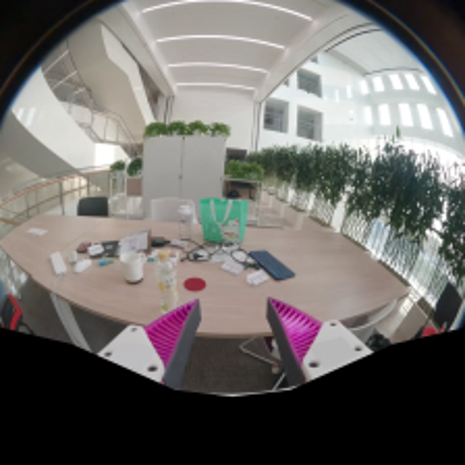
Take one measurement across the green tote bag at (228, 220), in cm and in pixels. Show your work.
True size ≈ 25.9 cm
Endpoints: (201, 219), (246, 222)
Apparent size = √((246 - 201)² + (222 - 219)²) = 45 px
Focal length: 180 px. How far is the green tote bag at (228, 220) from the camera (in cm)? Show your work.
Depth = focal length · true size / apparent size = 180 · 25.9 / 45 = 103.6 cm
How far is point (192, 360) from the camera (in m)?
1.162
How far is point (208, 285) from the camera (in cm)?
67.9
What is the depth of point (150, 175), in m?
3.038
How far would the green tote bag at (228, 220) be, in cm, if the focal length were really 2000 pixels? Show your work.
Depth = focal length · true size / apparent size = 2000 · 25.9 / 45 = 1151.1 cm
